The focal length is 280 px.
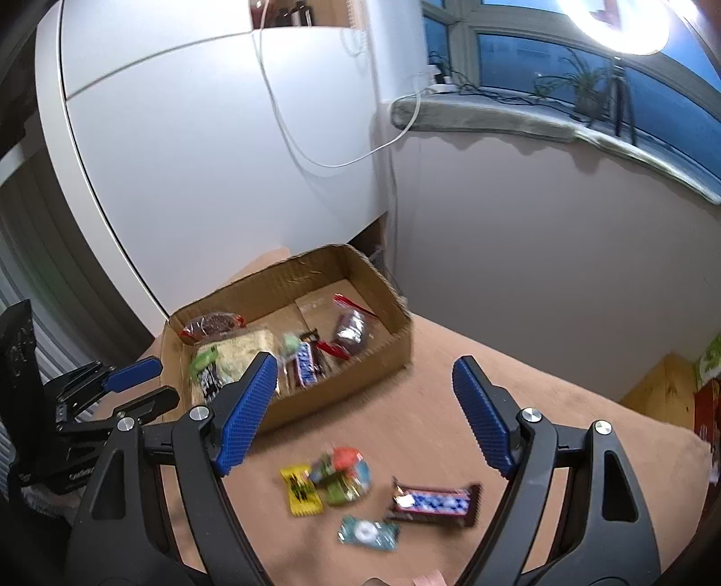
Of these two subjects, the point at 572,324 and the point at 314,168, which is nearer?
the point at 314,168

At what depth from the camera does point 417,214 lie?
73.6 cm

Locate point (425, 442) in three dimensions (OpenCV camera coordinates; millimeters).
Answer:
(57, 140, 217)

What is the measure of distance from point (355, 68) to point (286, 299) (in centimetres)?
52.1

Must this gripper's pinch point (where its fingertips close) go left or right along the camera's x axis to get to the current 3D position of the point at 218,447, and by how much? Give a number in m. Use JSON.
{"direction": "left", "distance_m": 0.041}

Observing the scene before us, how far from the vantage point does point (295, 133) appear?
44.8 centimetres

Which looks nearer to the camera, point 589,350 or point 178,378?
point 178,378

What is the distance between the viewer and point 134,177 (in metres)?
0.26

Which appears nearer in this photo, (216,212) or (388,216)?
(216,212)

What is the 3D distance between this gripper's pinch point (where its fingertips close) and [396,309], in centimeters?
14.2

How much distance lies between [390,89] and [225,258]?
0.57 meters

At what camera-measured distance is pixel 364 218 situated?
2.353 feet

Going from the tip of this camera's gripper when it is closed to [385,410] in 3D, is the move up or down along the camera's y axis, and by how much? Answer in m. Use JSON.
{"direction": "down", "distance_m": 0.082}

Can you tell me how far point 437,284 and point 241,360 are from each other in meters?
0.68

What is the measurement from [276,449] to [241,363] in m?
0.09

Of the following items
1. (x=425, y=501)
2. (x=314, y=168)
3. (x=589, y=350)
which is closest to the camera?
(x=425, y=501)

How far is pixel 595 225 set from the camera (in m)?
0.42

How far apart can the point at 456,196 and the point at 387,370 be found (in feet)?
1.68

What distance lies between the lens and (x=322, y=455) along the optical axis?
219 millimetres

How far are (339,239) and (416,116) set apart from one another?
34.3 cm

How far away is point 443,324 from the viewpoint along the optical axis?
3.001ft

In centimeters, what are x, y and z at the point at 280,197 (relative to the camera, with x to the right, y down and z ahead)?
(-15.1, -16.4, 48.1)

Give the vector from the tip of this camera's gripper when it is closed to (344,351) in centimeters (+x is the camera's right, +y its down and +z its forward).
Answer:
(-1.8, 2.5, 12.8)

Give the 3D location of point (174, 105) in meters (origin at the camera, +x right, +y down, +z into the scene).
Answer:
(-0.259, -0.248, 0.256)

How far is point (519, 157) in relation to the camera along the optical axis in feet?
1.53

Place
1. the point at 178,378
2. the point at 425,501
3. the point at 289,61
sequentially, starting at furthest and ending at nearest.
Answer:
the point at 289,61 > the point at 178,378 > the point at 425,501

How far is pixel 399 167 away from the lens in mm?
676
